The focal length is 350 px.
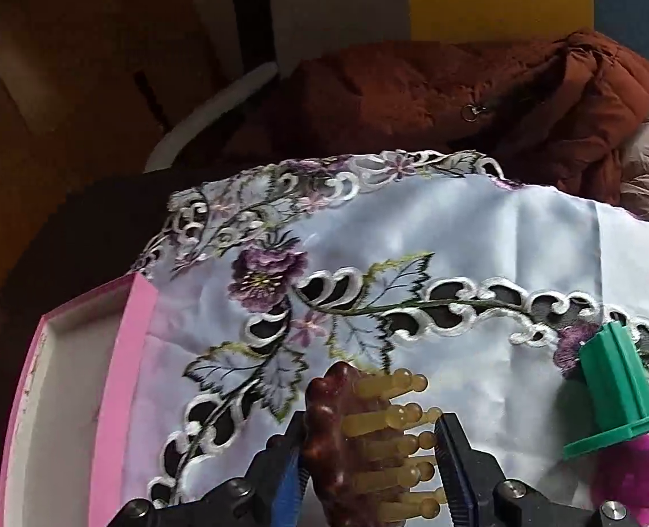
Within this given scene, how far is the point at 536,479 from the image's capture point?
4.81 inches

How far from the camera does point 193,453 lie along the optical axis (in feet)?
0.61

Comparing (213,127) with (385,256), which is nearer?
(385,256)

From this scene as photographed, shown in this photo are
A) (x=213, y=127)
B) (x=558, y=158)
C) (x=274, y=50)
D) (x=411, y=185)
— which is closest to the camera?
(x=411, y=185)

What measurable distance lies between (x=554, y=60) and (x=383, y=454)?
1.840ft

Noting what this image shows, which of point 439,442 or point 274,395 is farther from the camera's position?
point 274,395

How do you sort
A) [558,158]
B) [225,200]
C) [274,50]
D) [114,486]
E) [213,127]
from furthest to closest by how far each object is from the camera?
[274,50]
[213,127]
[558,158]
[225,200]
[114,486]

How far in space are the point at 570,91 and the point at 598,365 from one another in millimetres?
394

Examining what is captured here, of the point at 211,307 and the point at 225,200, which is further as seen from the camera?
the point at 225,200

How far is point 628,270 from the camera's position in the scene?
177mm

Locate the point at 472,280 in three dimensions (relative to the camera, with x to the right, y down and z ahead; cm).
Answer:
(9.3, 0.8, 20.7)

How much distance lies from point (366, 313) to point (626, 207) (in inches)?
14.34

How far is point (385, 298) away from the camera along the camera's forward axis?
0.704ft

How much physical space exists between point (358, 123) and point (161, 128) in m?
0.95

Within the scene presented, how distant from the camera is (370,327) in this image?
0.20 meters

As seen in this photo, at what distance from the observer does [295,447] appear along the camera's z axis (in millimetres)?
91

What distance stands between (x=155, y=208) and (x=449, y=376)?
40.0 cm

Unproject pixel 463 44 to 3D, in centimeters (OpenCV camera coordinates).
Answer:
(24.7, -45.0, 55.7)

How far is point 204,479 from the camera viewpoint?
6.80 inches

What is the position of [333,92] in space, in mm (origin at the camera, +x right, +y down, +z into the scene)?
(6, -291, 544)

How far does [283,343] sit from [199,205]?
195mm

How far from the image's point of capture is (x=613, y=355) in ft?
0.39

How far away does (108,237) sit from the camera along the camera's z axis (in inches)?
16.76
